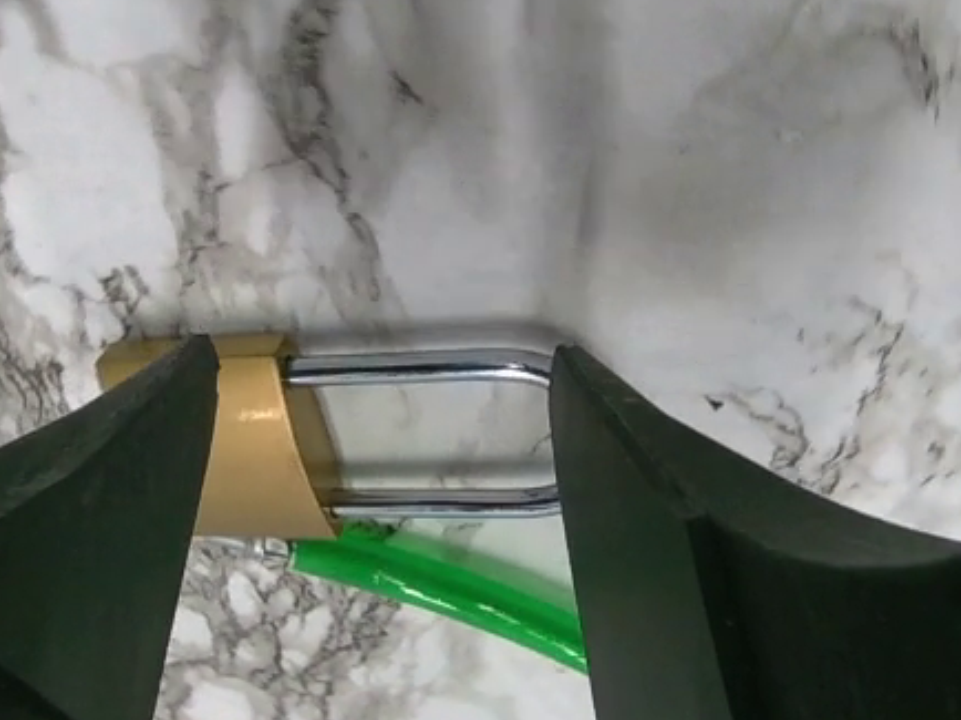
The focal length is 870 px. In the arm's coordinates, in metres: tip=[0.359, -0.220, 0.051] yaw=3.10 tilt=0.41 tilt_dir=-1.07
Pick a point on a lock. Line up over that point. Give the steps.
Lock: pixel (273, 481)
Spot straight below the gripper: (426, 267)
Gap right in the picture ≈ -0.034 m
Gap up in the picture ≈ -0.054 m
Picture right, in the arm's axes = (cos(yaw), sin(yaw)) = (cos(3.10), sin(3.10)) = (-0.999, 0.042)
Picture up, in the arm's axes = (-sin(yaw), cos(yaw)) = (-0.042, -0.999)
Move = gap right · picture right + gap up · picture up = -0.034 · (-0.999, 0.042) + (-0.054) · (-0.042, -0.999) = (0.036, 0.053) m
Goal = tip + move = (0.359, -0.220) + (0.036, 0.053) = (0.395, -0.167) m
Length of the move = √(0.036² + 0.053²) = 0.064 m
Lined up before the move (within 0.02 m)? 0.064 ≥ 0.02, so no
